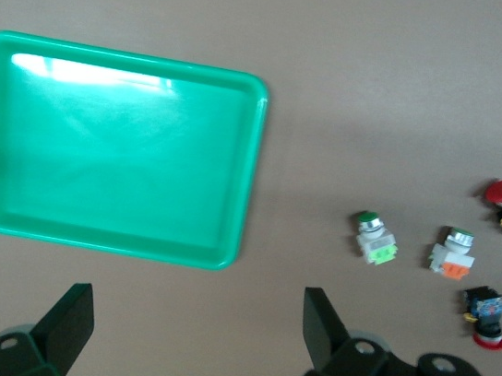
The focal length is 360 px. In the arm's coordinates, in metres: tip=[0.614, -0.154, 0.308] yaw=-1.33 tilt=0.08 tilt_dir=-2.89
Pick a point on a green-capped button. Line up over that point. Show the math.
Green-capped button: pixel (375, 241)
Going straight down, the gripper lands at: (213, 182)
Offset right in the image ≈ 0.206 m
Offset up in the image ≈ -0.077 m
Image right, in the arm's axes = (cos(yaw), sin(yaw)) = (cos(-1.33), sin(-1.33)) = (0.238, -0.971)
Image up, in the arm's axes = (-sin(yaw), cos(yaw)) = (0.971, 0.238)
Move = offset right * image right + offset up * image up = 0.206 * (0.238, -0.971) + (-0.077) * (0.971, 0.238) = (-0.026, -0.218) m
New position = tip + move = (0.614, -0.154) + (-0.026, -0.218) = (0.588, -0.372) m
Length of the move = sqrt((-0.026)^2 + (-0.218)^2) = 0.220 m
Lined up before the move (within 0.02 m)? 0.220 >= 0.02, so no
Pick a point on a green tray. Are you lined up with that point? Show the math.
Green tray: pixel (109, 247)
Going straight down, the gripper lands at: (213, 182)
Offset right in the image ≈ -0.137 m
Offset up in the image ≈ -0.082 m
Image right, in the arm's axes = (cos(yaw), sin(yaw)) = (cos(-1.33), sin(-1.33)) = (0.238, -0.971)
Image up, in the arm's axes = (-sin(yaw), cos(yaw)) = (0.971, 0.238)
Move = offset right * image right + offset up * image up = -0.137 * (0.238, -0.971) + (-0.082) * (0.971, 0.238) = (-0.112, 0.114) m
New position = tip + move = (0.614, -0.154) + (-0.112, 0.114) = (0.502, -0.040) m
Length of the move = sqrt((-0.112)^2 + 0.114^2) = 0.160 m
Lined up (within 0.02 m)? 0.160 >= 0.02, so no
